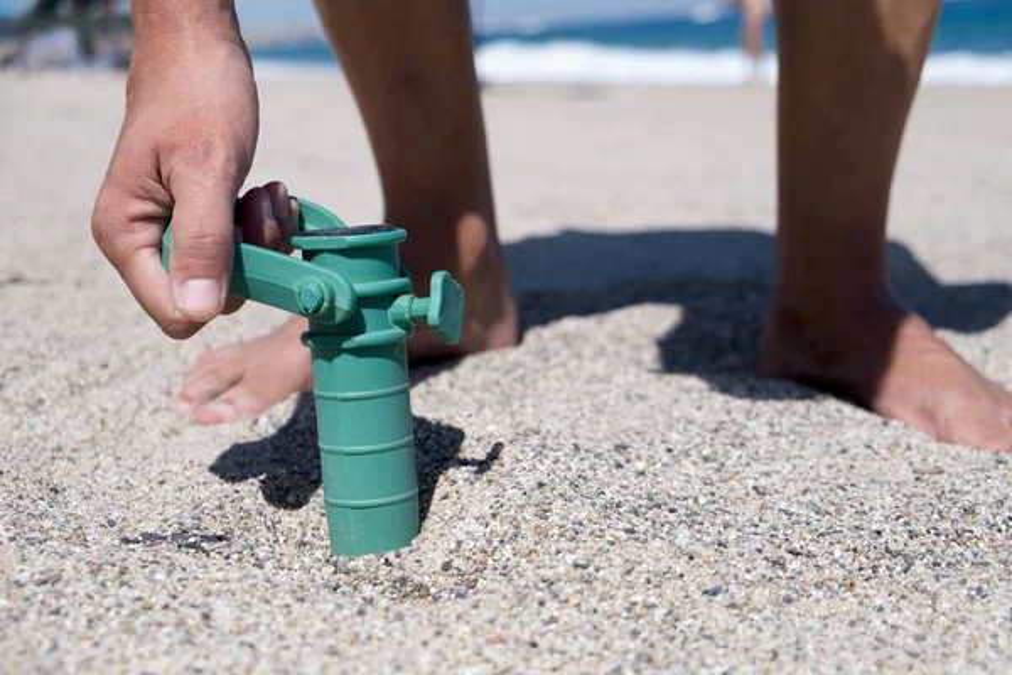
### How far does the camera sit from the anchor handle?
around 78.7 centimetres

